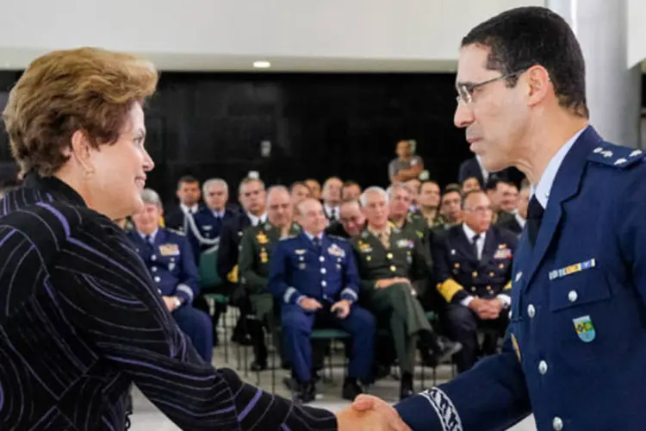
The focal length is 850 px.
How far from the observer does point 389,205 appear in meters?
6.25

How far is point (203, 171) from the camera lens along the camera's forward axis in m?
10.9

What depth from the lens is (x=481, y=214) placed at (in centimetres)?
571

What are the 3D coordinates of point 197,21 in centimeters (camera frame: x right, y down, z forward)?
(-118, -182, 797)

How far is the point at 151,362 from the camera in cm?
138

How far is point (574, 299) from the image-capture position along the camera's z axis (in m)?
1.43

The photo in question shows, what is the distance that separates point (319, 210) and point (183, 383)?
14.2 ft

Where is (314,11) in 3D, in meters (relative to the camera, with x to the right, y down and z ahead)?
(-0.08, -1.95, 8.10)

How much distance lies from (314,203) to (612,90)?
213 centimetres

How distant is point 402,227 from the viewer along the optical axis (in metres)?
6.06

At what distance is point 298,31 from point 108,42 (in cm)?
180

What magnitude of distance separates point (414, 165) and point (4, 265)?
8.39 meters

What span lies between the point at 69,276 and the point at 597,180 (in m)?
0.90

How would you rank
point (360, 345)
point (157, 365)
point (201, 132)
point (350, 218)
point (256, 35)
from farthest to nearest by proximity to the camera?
point (201, 132), point (256, 35), point (350, 218), point (360, 345), point (157, 365)

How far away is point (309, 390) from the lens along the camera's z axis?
5281mm

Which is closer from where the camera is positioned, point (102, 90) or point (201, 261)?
point (102, 90)

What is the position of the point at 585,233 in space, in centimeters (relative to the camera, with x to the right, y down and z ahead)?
(45, 3, 144)

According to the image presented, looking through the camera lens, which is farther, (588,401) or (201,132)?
(201,132)

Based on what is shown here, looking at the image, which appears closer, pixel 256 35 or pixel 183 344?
pixel 183 344

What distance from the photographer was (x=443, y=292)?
557cm

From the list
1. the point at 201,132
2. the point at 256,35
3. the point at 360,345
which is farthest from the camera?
the point at 201,132

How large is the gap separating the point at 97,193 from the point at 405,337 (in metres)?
4.10

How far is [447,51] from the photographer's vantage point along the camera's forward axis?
836cm
